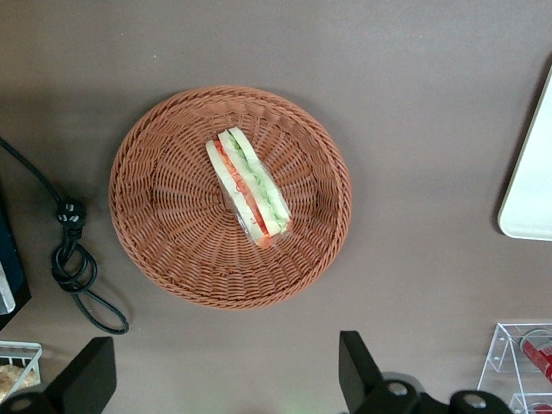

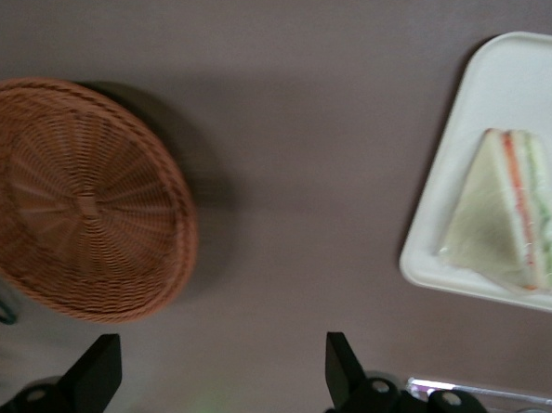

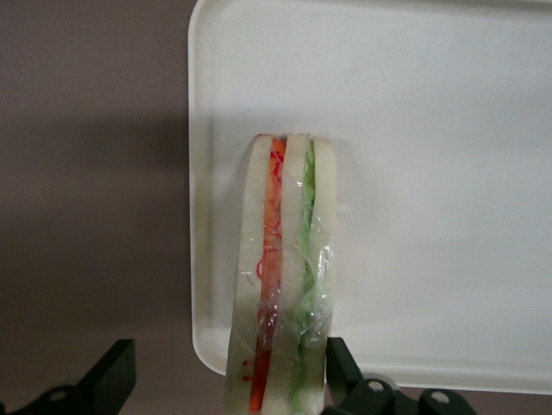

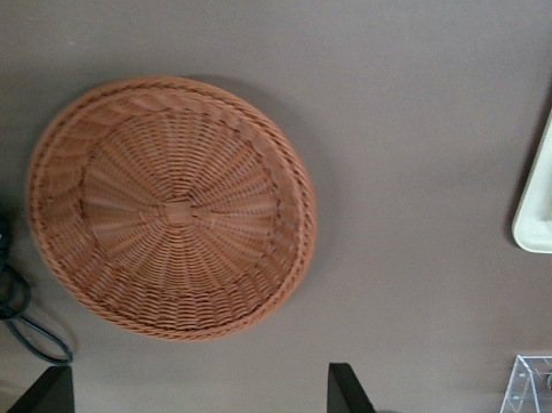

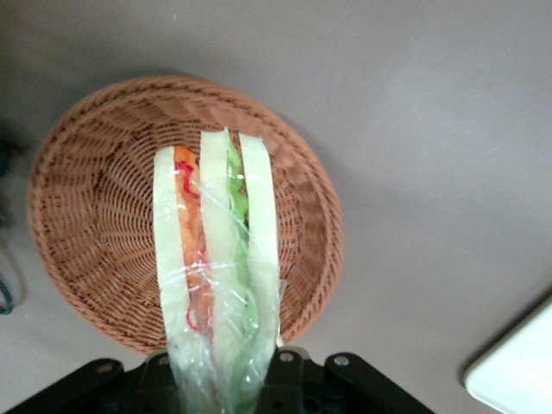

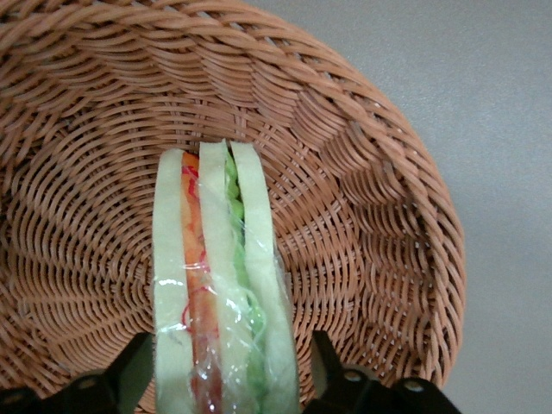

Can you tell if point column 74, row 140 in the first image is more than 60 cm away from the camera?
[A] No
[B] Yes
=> A
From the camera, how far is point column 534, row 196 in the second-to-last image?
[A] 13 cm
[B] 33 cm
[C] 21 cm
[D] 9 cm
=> B
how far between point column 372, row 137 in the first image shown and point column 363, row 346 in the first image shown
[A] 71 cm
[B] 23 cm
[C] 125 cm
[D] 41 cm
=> D
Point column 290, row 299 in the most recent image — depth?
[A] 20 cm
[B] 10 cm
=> A
